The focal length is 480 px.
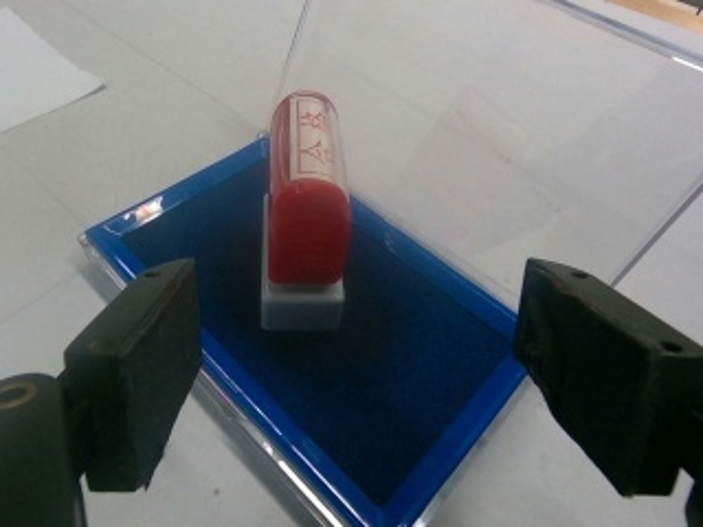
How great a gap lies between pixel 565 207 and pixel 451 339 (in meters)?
0.11

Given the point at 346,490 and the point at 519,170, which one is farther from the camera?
the point at 519,170

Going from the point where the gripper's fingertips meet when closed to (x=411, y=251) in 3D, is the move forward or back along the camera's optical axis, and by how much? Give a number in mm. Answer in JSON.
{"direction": "forward", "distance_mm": 57}

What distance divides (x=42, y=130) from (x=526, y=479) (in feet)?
0.78

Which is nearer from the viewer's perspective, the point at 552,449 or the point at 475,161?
the point at 552,449

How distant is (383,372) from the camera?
0.14 m

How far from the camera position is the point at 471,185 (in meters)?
0.22

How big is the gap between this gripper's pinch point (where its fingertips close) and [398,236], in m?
0.06

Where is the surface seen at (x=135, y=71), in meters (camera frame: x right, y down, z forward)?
(-0.114, -0.101, 0.242)

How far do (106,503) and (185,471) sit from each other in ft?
0.07

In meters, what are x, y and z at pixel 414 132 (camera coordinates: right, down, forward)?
(0.029, -0.063, 0.232)

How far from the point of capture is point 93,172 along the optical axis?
0.19 m

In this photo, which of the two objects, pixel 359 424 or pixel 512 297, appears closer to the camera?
pixel 359 424

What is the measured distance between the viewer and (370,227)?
0.17 metres

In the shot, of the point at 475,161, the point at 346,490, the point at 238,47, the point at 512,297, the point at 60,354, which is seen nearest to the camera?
the point at 346,490

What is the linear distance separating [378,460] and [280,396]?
0.103 ft

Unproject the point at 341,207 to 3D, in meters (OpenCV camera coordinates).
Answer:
(-0.003, -0.014, 0.123)

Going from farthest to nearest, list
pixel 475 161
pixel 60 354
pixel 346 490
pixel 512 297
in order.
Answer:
1. pixel 475 161
2. pixel 512 297
3. pixel 60 354
4. pixel 346 490

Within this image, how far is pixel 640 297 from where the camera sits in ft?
0.64

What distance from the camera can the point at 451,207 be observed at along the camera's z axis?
0.21 metres

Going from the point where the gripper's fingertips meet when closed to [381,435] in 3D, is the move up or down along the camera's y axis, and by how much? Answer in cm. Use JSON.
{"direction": "down", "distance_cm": 4.1}

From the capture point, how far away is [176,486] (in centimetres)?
12.9

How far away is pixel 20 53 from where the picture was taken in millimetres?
240

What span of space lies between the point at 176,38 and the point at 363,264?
0.643 ft

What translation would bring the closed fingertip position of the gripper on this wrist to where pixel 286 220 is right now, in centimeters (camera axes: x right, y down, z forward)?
(-1.7, -1.7, 1.0)

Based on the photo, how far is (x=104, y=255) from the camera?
5.92 inches

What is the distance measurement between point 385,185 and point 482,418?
0.11m
